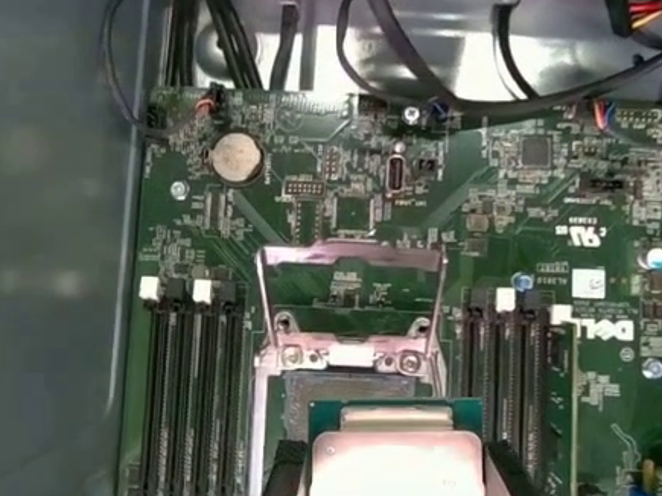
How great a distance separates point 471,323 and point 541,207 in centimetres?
5.6

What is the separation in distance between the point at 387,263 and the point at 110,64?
0.128 meters

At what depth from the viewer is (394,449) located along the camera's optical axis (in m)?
0.144

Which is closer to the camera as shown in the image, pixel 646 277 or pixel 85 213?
pixel 85 213

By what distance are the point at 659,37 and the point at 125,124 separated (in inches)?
8.37

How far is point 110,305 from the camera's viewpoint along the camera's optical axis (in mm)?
236

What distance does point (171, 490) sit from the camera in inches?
9.65

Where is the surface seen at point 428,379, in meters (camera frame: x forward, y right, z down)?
(0.241, 0.039, 0.052)

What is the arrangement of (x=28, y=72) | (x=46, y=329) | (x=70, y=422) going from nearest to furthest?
(x=28, y=72)
(x=46, y=329)
(x=70, y=422)

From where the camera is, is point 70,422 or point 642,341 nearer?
point 70,422

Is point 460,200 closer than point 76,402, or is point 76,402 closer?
point 76,402

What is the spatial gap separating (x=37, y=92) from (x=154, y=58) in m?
0.097

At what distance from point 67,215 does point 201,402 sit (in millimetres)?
92

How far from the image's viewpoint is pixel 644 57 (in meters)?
0.255

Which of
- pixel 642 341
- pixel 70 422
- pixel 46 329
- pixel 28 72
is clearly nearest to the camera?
pixel 28 72

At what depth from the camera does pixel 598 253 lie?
240 millimetres

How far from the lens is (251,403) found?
0.245 metres

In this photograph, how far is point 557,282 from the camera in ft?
0.788

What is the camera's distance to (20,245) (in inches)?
6.77

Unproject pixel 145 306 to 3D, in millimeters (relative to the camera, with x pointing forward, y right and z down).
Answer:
(237, -71, 22)

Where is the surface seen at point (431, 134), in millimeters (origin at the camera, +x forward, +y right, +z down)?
(246, 42, -47)

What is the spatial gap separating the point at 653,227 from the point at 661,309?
33 mm

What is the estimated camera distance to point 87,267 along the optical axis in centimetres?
21.6
